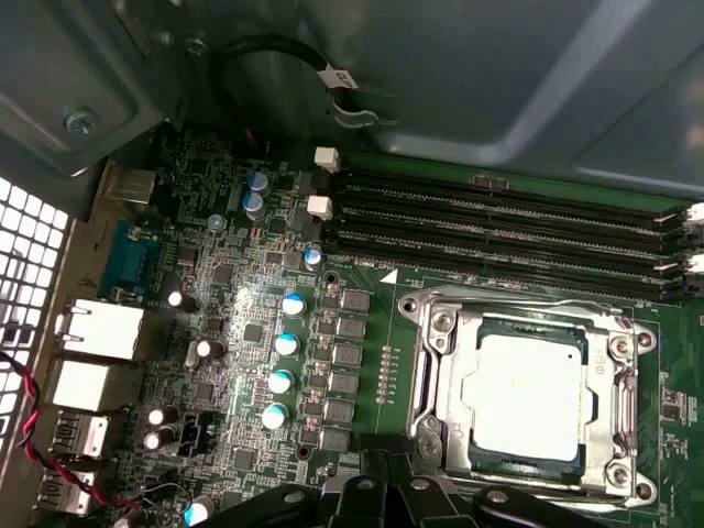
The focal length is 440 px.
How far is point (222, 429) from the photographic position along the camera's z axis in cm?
16.1

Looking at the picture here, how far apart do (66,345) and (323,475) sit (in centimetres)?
9.8

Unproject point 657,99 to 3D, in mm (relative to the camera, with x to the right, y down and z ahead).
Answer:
(93, -52, 132)

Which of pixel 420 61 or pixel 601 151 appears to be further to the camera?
pixel 601 151

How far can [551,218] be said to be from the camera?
17.9 centimetres

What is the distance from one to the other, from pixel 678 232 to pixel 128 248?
0.707 ft

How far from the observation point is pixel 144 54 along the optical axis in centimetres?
11.6

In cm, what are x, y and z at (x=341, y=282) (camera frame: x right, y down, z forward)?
(-0.4, 0.5, 17.4)

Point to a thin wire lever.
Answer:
[537,304]

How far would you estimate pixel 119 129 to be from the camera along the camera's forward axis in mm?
126

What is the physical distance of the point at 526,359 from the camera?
6.35 inches

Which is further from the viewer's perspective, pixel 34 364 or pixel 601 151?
pixel 601 151

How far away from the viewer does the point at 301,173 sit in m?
0.18

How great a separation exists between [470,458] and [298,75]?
148mm

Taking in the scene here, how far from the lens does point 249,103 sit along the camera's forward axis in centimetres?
16.4

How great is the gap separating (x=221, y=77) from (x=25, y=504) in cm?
14.9

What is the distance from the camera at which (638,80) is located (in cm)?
12.5

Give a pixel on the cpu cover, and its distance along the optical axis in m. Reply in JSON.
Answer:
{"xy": [440, 380], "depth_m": 0.162}

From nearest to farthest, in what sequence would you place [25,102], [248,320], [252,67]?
[25,102], [252,67], [248,320]
